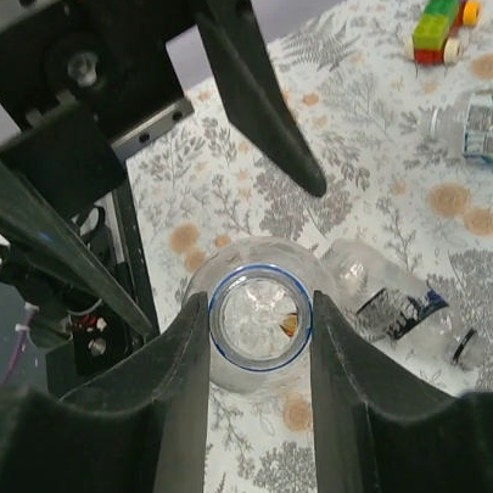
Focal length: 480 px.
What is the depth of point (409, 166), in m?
0.514
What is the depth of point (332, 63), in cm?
63.5
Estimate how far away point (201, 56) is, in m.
0.737
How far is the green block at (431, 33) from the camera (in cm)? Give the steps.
Real size ≈ 3.9 cm
Endpoints: (431, 15), (431, 50)
Size in the image = 50 − 15 = 35 px
Distance from the camera = focal length × real size ÷ size in the image = 480 × 3.9 ÷ 35 = 53.5 cm
